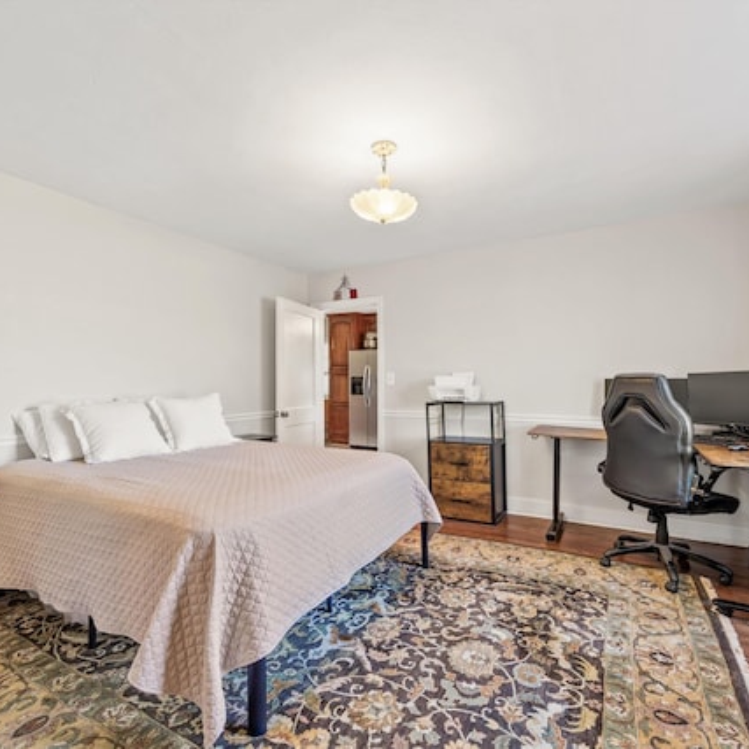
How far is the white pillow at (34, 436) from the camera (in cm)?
269.9
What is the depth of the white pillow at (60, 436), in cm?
271.3
